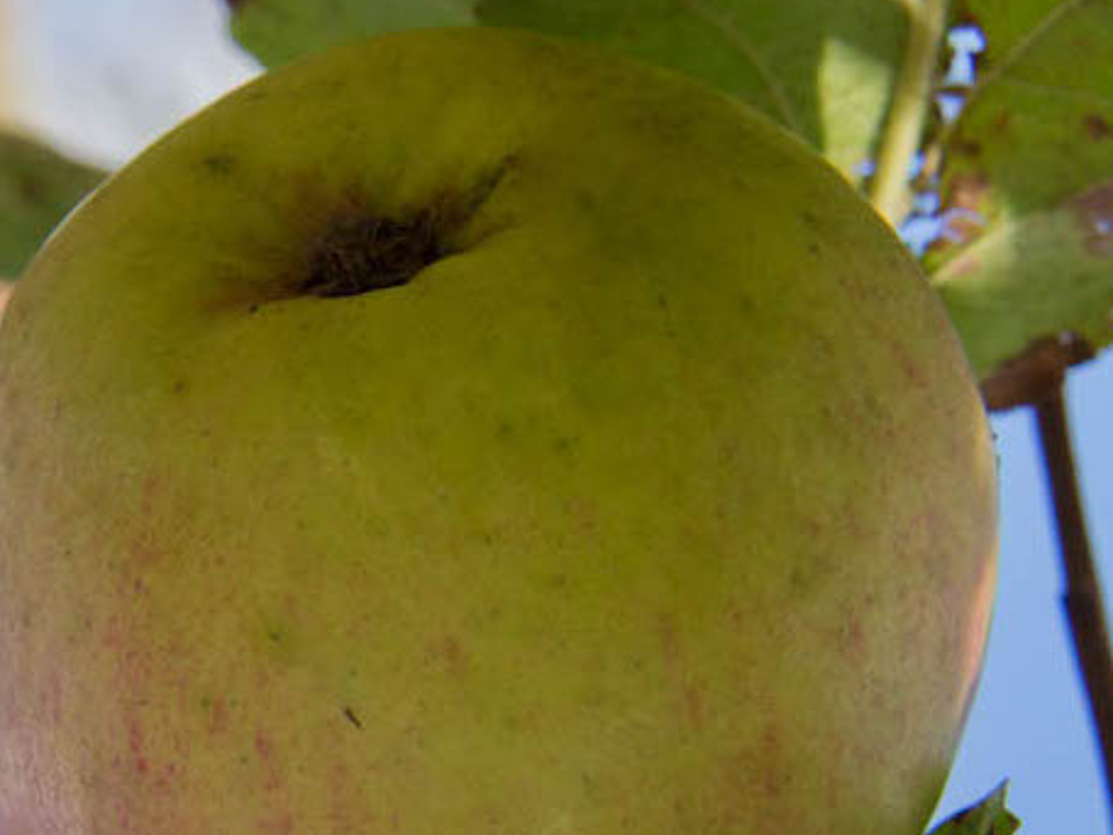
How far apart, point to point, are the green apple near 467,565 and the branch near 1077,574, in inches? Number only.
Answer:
3.0
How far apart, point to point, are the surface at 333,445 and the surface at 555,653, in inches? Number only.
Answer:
0.7
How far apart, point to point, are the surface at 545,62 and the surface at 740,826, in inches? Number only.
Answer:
2.2
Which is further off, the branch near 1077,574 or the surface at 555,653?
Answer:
branch near 1077,574
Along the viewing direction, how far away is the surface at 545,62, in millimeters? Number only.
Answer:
217
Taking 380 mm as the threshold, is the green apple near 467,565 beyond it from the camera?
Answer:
no
